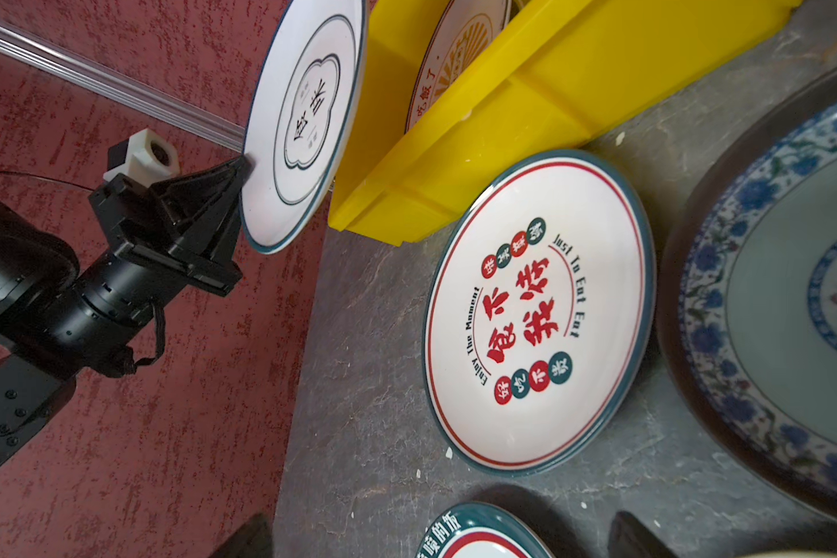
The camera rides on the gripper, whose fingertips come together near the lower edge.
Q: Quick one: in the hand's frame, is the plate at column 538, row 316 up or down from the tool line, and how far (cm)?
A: 2.6 centimeters down
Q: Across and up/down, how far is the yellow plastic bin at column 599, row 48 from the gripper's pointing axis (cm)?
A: 8.3 centimeters right, then 11.3 centimeters up
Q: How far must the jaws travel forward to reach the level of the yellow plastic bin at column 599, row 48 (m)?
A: approx. 0.160 meters
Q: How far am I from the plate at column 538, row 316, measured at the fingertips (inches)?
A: approx. 7.2 inches
